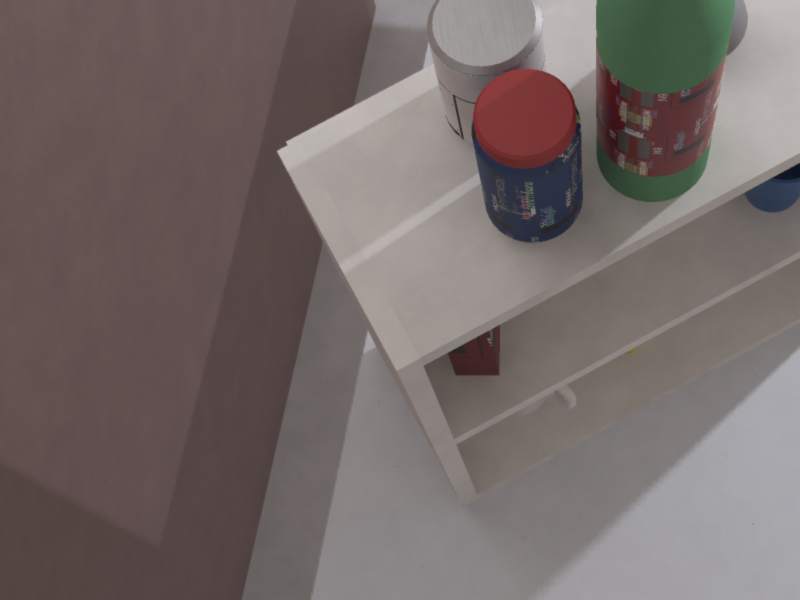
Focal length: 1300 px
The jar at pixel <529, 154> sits 0.77m from the camera.
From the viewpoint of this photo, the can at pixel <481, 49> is 0.82m away.
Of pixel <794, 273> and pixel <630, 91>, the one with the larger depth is pixel <794, 273>.
